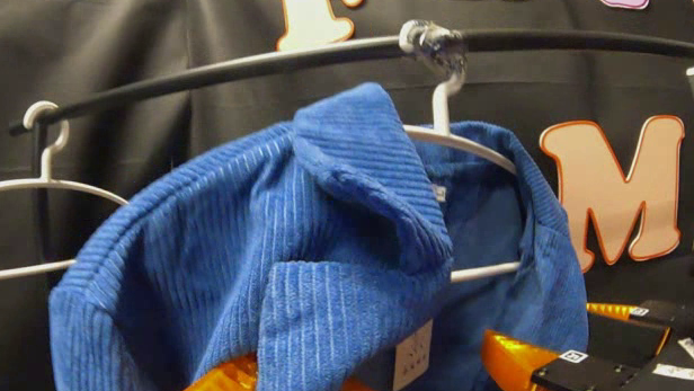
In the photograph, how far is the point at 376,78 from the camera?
2.019 feet

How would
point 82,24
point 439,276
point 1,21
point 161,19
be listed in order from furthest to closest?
point 161,19
point 82,24
point 1,21
point 439,276

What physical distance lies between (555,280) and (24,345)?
0.650 meters

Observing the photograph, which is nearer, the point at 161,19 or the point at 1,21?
the point at 1,21

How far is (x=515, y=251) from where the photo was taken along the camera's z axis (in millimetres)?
254

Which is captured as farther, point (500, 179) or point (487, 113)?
point (487, 113)

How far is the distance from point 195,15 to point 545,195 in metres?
0.899

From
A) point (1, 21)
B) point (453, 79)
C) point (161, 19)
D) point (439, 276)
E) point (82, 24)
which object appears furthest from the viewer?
point (161, 19)

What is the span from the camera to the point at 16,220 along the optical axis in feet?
1.167

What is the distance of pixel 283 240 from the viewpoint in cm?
12.6

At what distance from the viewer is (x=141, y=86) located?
24.0 centimetres

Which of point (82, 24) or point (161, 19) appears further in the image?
point (161, 19)

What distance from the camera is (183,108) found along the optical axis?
2.381 feet

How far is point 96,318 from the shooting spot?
10.1 cm

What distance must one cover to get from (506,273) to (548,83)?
0.450 m

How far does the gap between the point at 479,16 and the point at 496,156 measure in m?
0.483

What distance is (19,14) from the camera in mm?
346

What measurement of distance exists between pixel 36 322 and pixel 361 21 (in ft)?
2.688

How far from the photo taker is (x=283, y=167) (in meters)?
0.142

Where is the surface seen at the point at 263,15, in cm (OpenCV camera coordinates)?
(-17.0, -45.4, 69.0)

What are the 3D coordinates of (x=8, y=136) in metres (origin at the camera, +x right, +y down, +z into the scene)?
(-0.493, -0.095, 0.349)

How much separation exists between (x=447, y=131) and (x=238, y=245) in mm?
149

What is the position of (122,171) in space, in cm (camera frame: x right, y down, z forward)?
(-41.0, -4.7, 56.7)
